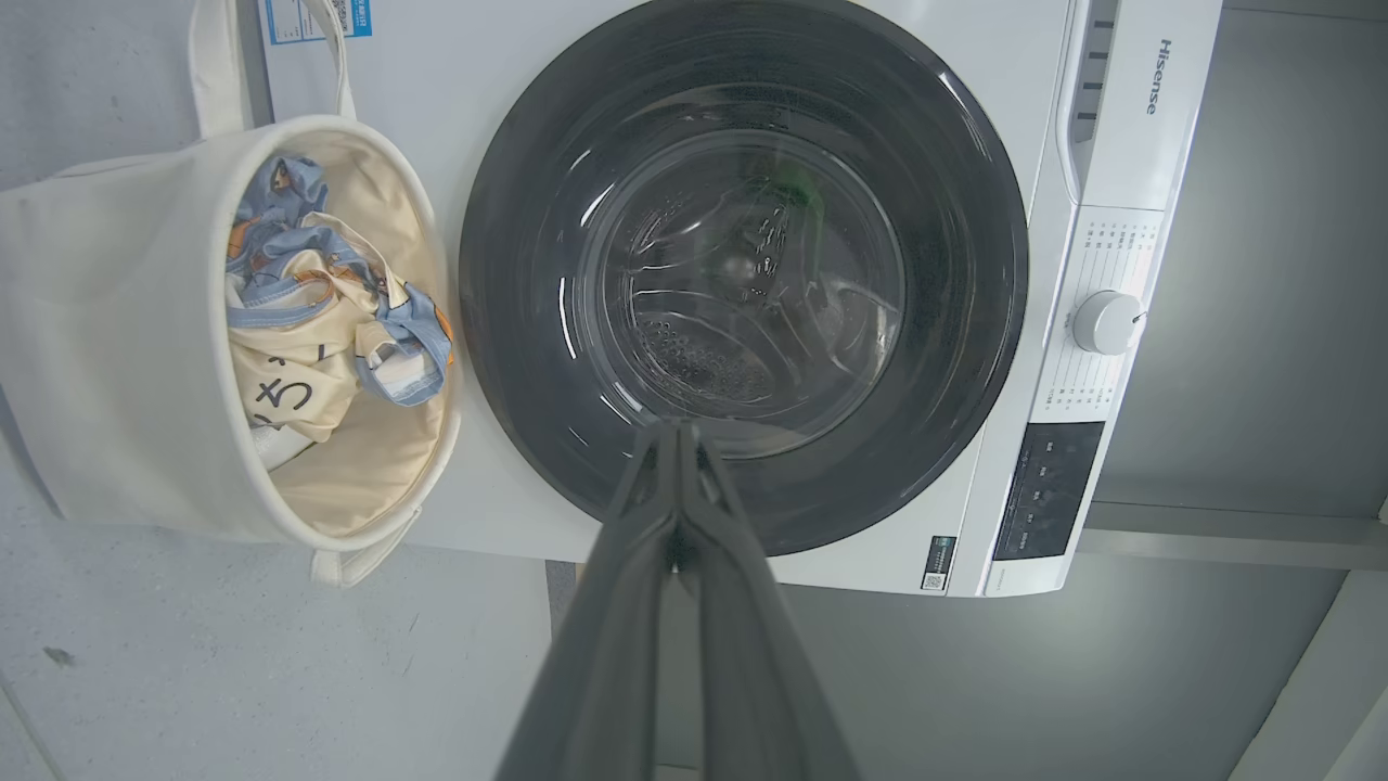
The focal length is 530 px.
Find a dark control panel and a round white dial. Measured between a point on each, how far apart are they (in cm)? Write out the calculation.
Dark control panel: at (1048, 487), depth ≈ 50.0 cm
Round white dial: at (1104, 321), depth ≈ 43.6 cm
Offset across the image ≈ 15.3 cm
Depth offset = 50.0 − 43.6 = 6.4 cm
Straight-line distance = √(offset across the image² + depth offset²) = √(15.3² + 6.4²) = 16.6 cm
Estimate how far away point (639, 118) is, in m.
0.44
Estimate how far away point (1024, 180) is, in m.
0.43
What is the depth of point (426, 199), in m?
0.46
